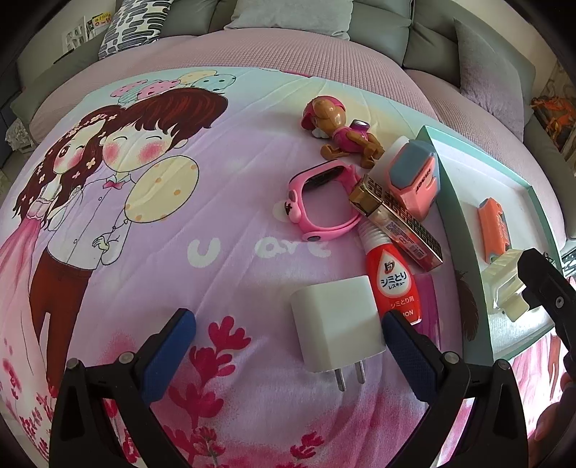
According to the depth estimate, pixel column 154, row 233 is 12.9 cm from the camera.
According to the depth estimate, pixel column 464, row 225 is 12.4 cm from the camera.
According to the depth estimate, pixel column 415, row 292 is 11.3 cm from the camera.
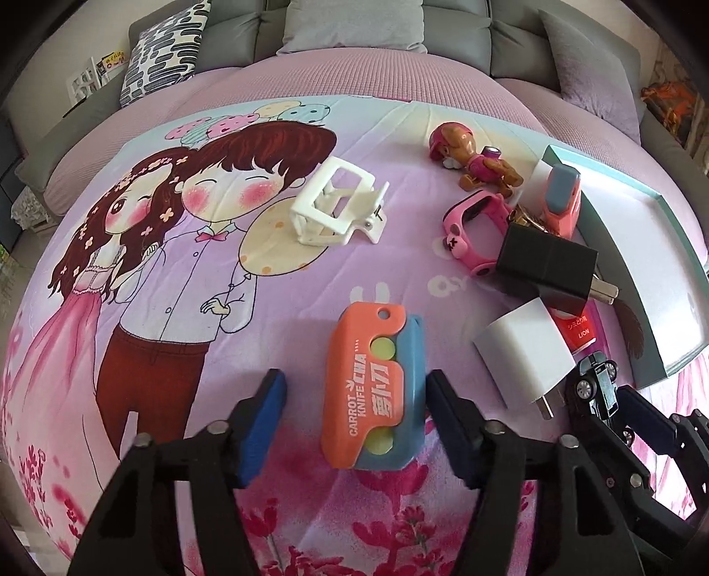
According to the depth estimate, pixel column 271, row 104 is 26.4 cm from the camera.
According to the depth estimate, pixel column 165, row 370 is 11.9 cm from the camera.
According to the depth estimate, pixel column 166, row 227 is 16.9 cm from the camera.
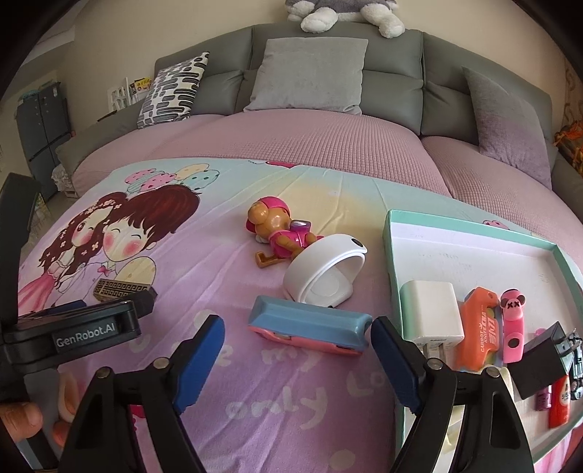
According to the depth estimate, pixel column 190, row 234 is 21.0 cm from the camera.
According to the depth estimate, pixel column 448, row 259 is 17.8 cm from the camera.
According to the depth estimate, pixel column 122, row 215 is 23.8 cm from the camera.
